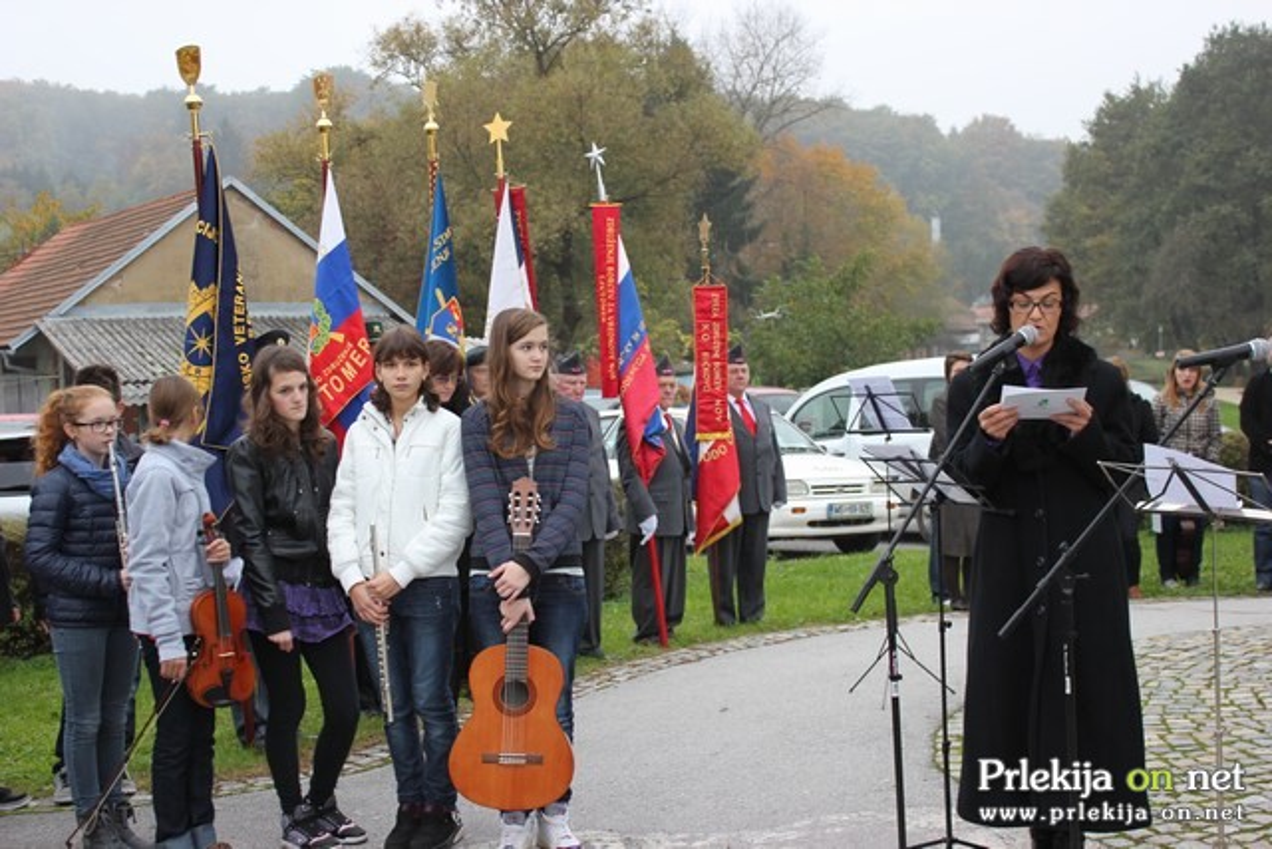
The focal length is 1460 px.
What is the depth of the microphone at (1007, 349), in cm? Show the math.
Opposite edges: (970, 367), (1036, 329)
Physical size parallel to the image plane ~ 24.4 cm
Apparent size = sqrt((1036 - 970)**2 + (367 - 329)**2) = 76 px
Depth = focal length * physical size / apparent size = 1460 * 24.4 / 76 = 468.7 cm
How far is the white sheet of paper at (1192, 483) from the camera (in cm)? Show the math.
Opposite edges: (1144, 474), (1237, 486)
Physical size parallel to the image plane ~ 29.5 cm
Apparent size = sqrt((1237 - 1144)**2 + (486 - 474)**2) = 94 px
Depth = focal length * physical size / apparent size = 1460 * 29.5 / 94 = 458.2 cm
